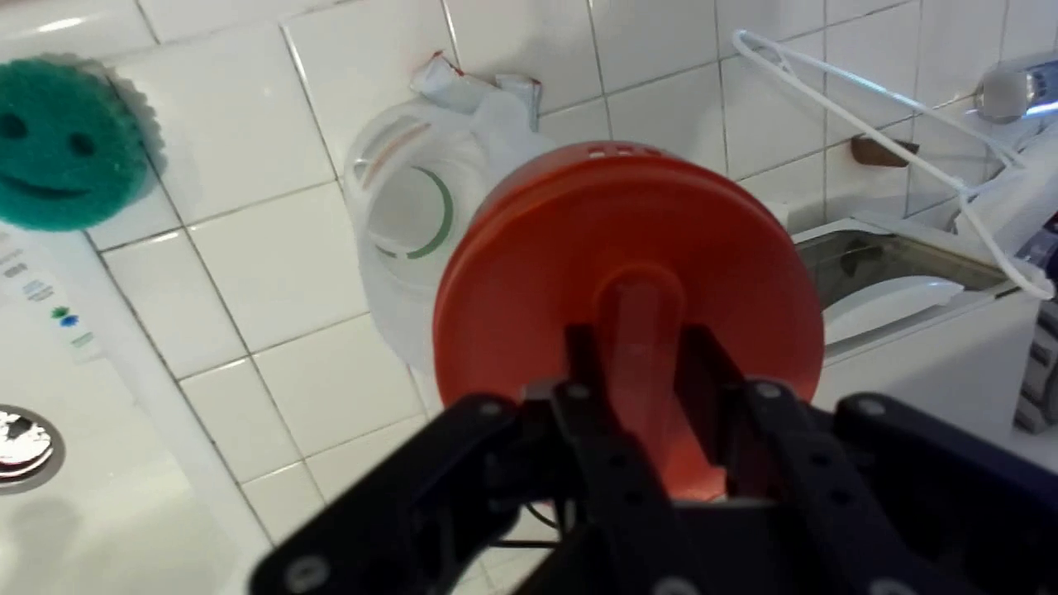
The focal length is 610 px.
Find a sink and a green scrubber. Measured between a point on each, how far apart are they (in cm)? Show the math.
Sink: pixel (125, 464), depth ≈ 67.8 cm
Green scrubber: pixel (65, 144), depth ≈ 35.7 cm
Gap across the image ≈ 33.0 cm
Depth gap = 67.8 - 35.7 = 32.1 cm
Distance = √(gap across the image² + depth gap²) = √(33.0² + 32.1²) = 46.0 cm
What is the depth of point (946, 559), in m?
0.107
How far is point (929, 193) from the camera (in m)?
0.662
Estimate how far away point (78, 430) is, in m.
0.650
